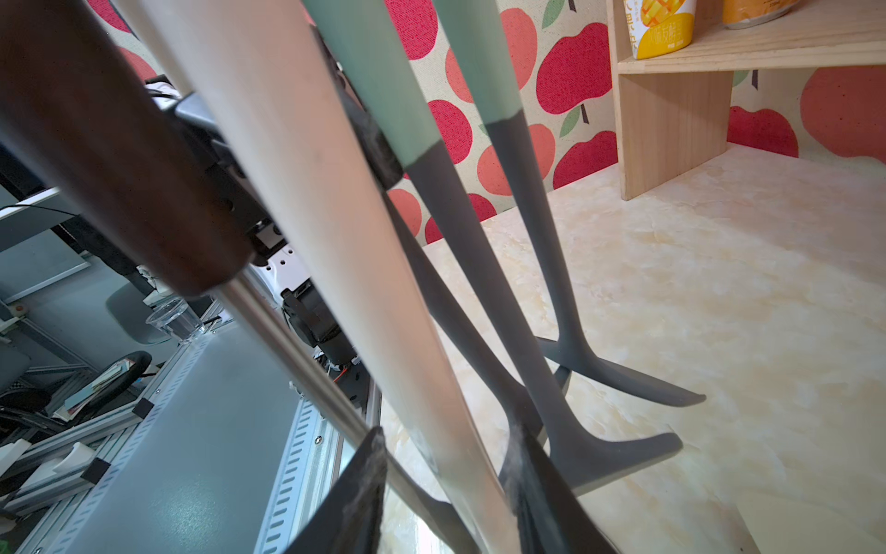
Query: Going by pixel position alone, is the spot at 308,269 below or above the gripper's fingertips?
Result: The spot at 308,269 appears above the gripper's fingertips in the image.
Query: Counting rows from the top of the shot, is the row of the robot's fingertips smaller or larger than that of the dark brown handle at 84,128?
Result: The row number is larger for the robot's fingertips.
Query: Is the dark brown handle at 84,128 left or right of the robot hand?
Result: It's left for the dark brown handle at 84,128.
